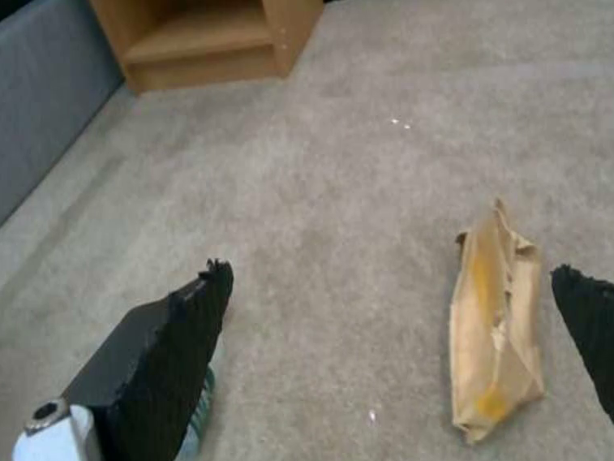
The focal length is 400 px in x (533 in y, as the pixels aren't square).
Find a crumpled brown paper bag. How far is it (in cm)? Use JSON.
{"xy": [495, 335], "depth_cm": 32.3}
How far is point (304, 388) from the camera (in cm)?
40.9
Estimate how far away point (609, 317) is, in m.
0.098
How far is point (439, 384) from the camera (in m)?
0.384
